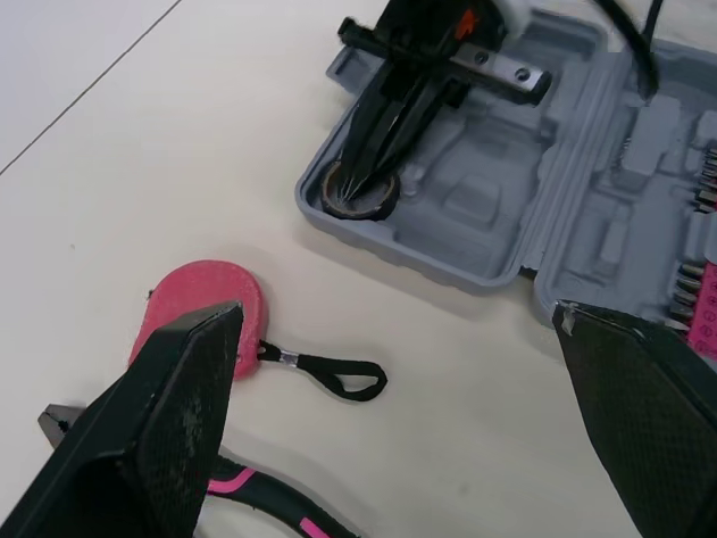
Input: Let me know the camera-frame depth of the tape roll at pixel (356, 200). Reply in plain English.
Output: The depth of the tape roll at pixel (356, 200) is 23.0 centimetres.
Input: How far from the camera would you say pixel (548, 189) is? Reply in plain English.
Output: Looking through the camera, pixel (548, 189) is about 23.1 centimetres away.
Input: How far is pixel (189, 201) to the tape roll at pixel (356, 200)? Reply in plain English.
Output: The distance from pixel (189, 201) to the tape roll at pixel (356, 200) is 9.9 centimetres.
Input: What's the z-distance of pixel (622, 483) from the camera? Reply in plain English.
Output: Pixel (622, 483) appears at a camera distance of 7.6 centimetres.
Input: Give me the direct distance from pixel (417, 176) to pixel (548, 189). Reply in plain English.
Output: The segment joining pixel (417, 176) and pixel (548, 189) has a length of 6.8 centimetres.
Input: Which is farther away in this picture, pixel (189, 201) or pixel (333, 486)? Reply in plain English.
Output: Ranking pixel (189, 201) and pixel (333, 486) by depth, the farther comes out as pixel (189, 201).
